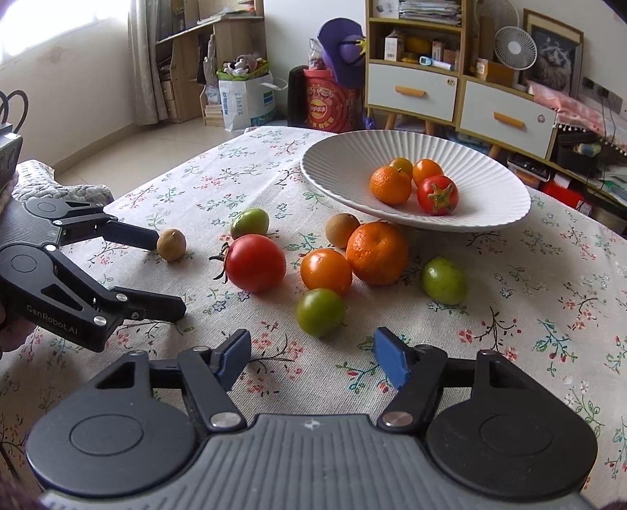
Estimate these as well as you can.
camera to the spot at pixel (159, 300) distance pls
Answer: about 157 mm
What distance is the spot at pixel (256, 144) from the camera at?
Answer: about 401 mm
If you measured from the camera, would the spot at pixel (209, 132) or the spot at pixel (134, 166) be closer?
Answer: the spot at pixel (134, 166)
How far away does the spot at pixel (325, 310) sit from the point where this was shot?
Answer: about 151 mm
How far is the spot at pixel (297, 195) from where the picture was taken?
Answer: about 273 mm
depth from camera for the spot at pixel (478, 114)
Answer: about 814 mm
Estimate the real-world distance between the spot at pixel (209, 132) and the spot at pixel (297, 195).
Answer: about 1568 mm
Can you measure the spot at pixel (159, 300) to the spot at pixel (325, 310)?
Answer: about 98 mm
